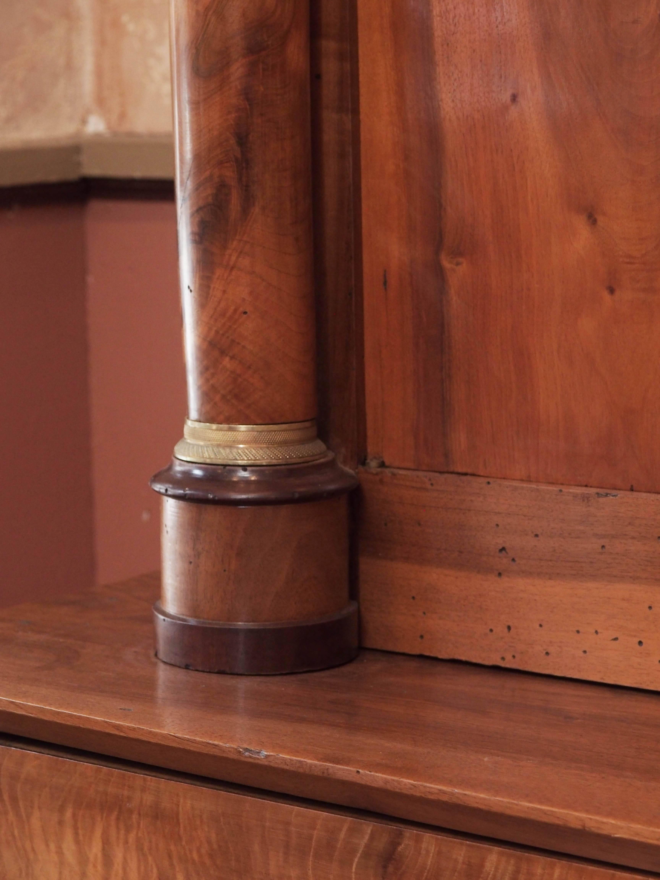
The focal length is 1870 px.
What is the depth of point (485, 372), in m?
0.85
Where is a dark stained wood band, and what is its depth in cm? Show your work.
Position in the image: (254, 482)
Opposite edges: (150, 484), (356, 480)
Size in the image = √((356 − 150)² + (484 − 480)²) = 206 px
Real size ≈ 9.4 cm
Depth = focal length × real size / size in the image = 1870 × 9.4 / 206 = 85.3 cm
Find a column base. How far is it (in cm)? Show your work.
Position in the image: (257, 642)
Opposite edges: (157, 644), (355, 642)
Size in the image = √((355 − 157)² + (644 − 642)²) = 198 px
Real size ≈ 9.2 cm
Depth = focal length × real size / size in the image = 1870 × 9.2 / 198 = 86.9 cm
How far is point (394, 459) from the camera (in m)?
0.88
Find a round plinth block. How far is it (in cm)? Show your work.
Position in the image: (256, 569)
Opposite edges: (251, 468), (261, 672)
Size in the image = √((261 − 251)² + (672 − 468)²) = 204 px
Real size ≈ 9.4 cm
Depth = focal length × real size / size in the image = 1870 × 9.4 / 204 = 86.2 cm
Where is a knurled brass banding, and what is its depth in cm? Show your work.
Position in the image: (250, 443)
Opposite edges: (174, 447), (324, 443)
Size in the image = √((324 − 174)² + (447 − 443)²) = 150 px
Real size ≈ 6.9 cm
Depth = focal length × real size / size in the image = 1870 × 6.9 / 150 = 86.0 cm
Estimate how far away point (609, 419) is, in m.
0.82
